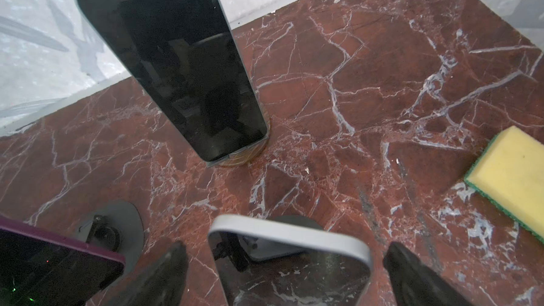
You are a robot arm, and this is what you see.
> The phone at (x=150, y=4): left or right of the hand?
Left for the phone at (x=150, y=4).
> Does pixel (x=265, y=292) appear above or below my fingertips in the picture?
In the picture, pixel (x=265, y=292) is below the fingertips.
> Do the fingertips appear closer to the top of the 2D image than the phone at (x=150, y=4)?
No.
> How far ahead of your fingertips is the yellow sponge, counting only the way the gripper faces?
9.6 centimetres along the approach axis.
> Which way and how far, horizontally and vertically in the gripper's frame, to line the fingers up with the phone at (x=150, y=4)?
You'd move 7.4 centimetres to the left and 9.7 centimetres up.
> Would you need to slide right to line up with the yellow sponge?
yes
